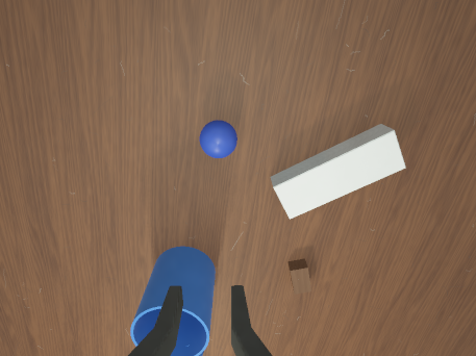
In which lateral direction, left or right, does the mug sit relative to the gripper?
left
Compute the lateral displacement of the block at (339, 171) from the center of the fingertips. I need it in millimetres.
right: 126 millimeters
Estimate the left/right move needed to align the gripper with the block at (299, 276). I need it in millimetres.
right: 101 millimeters
Could you tell me how far to the left or right the surface at (22, 236) is from the fingers, in millimetres?
left: 262 millimeters
Based on the wrist camera, what up or down move of the end effector aligns it with the mug, in millimetres?
down: 145 millimeters
How far should you strafe to line up with the surface at (26, 116), in millimetres?
left: 211 millimeters
does the gripper's pointing line pass within 11 millimeters of the surface at (224, 129)
Reply YES or NO.
NO
distance from fingertips to the ball, in millimetres?
about 198 millimeters
